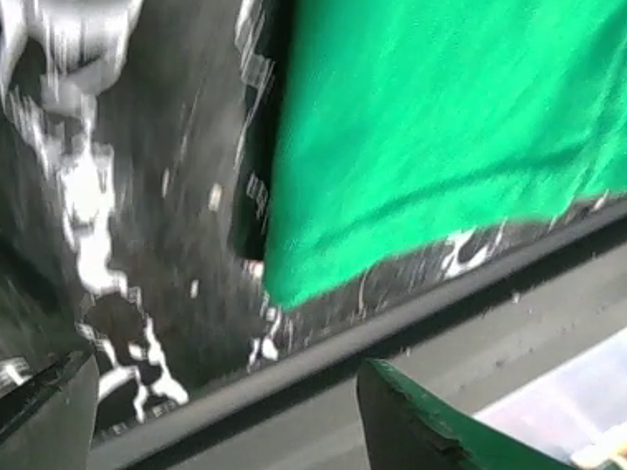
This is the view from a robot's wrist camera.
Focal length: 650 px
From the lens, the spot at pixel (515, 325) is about 32.7 cm away.
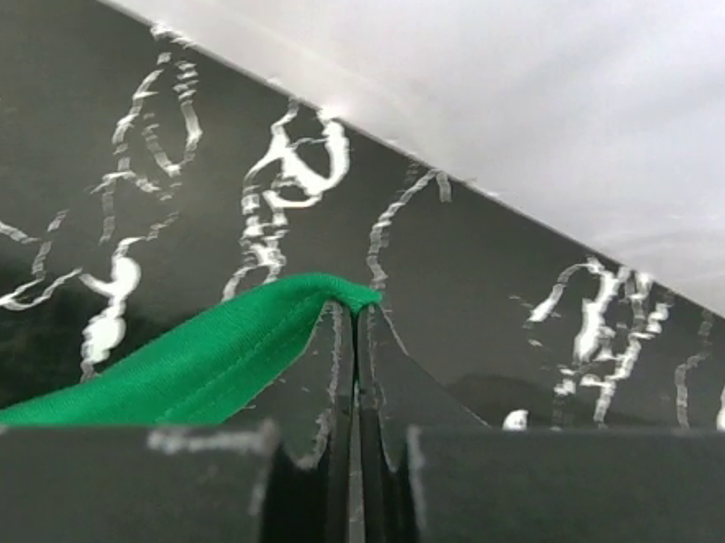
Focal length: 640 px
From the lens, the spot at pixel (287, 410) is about 8.7 cm away.
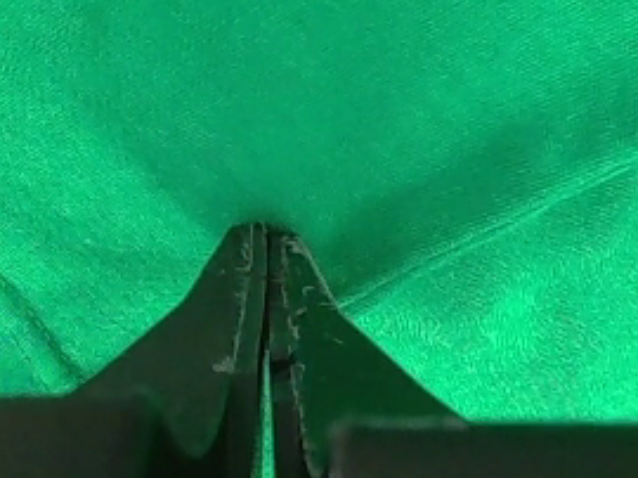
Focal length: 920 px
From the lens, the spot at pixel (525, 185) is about 13.0 cm away.
